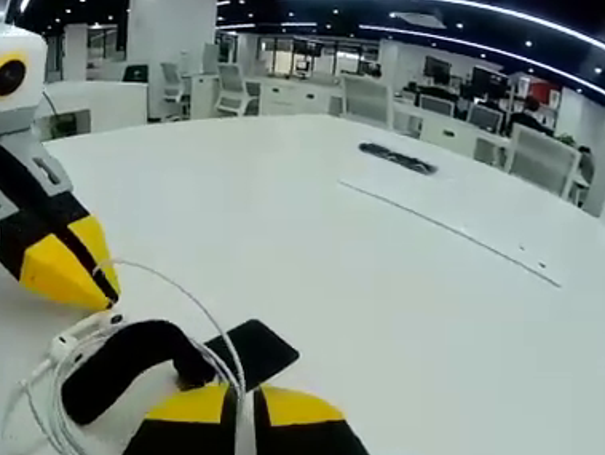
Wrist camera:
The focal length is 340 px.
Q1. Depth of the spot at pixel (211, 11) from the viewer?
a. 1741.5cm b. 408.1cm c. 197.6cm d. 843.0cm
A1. b

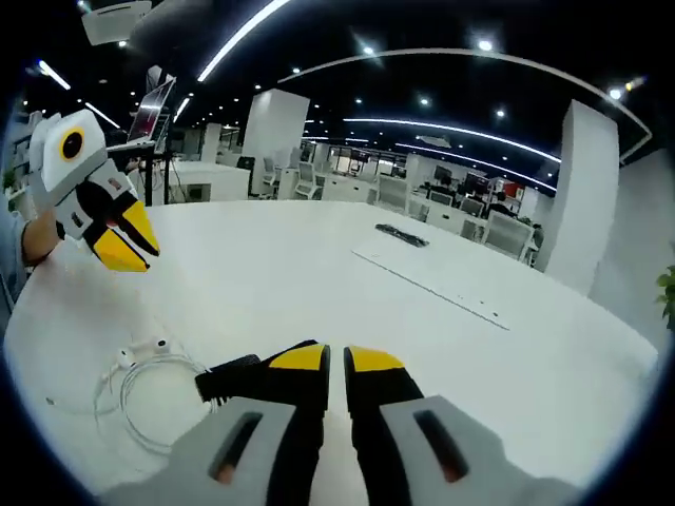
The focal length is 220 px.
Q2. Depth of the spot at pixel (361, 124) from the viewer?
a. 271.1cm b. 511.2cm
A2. b

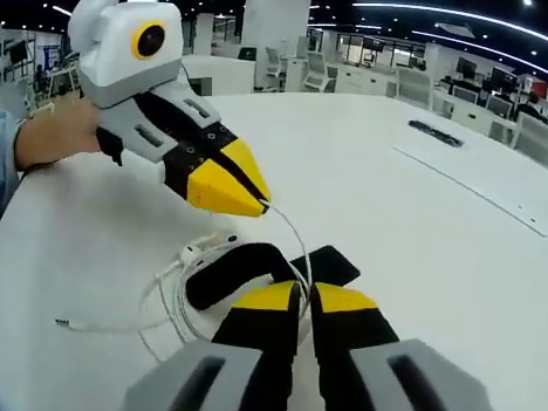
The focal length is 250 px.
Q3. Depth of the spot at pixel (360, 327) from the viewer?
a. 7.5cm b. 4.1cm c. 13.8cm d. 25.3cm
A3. a

